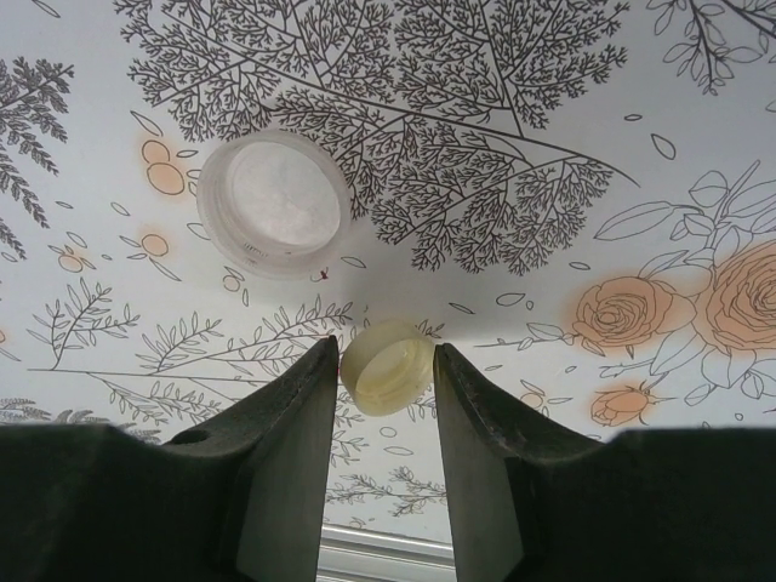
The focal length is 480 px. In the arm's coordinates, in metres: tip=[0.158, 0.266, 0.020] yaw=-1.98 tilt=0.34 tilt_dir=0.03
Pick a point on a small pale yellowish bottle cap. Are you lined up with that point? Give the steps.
Small pale yellowish bottle cap: pixel (388, 361)
Spot straight below the gripper: (384, 350)
Error right in the picture ~ 0.003 m
Error up in the picture ~ 0.001 m
Picture right, in the arm's axes = (cos(yaw), sin(yaw)) = (cos(-1.98), sin(-1.98)) = (-0.398, -0.917)
Picture up, in the arm's axes = (-sin(yaw), cos(yaw)) = (0.917, -0.398)
Move = error right * picture right + error up * picture up = 0.003 * (-0.398, -0.917) + 0.001 * (0.917, -0.398) = (0.000, -0.003) m
New position = tip + move = (0.158, 0.266) + (0.000, -0.003) = (0.158, 0.263) m
Distance to move = sqrt(0.000**2 + (-0.003)**2) = 0.003 m
Lined up (within 0.02 m)? 0.003 < 0.02, so yes
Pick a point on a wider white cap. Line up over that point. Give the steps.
Wider white cap: pixel (273, 204)
Spot straight below the gripper: (384, 350)
Error right in the picture ~ -0.031 m
Error up in the picture ~ 0.046 m
Picture right, in the arm's axes = (cos(yaw), sin(yaw)) = (cos(-1.98), sin(-1.98)) = (-0.398, -0.917)
Picture up, in the arm's axes = (-sin(yaw), cos(yaw)) = (0.917, -0.398)
Move = error right * picture right + error up * picture up = -0.031 * (-0.398, -0.917) + 0.046 * (0.917, -0.398) = (0.055, 0.010) m
New position = tip + move = (0.158, 0.266) + (0.055, 0.010) = (0.213, 0.276) m
Distance to move = sqrt(0.055**2 + 0.010**2) = 0.056 m
Lined up before moving (within 0.02 m)? 0.056 >= 0.02, so no
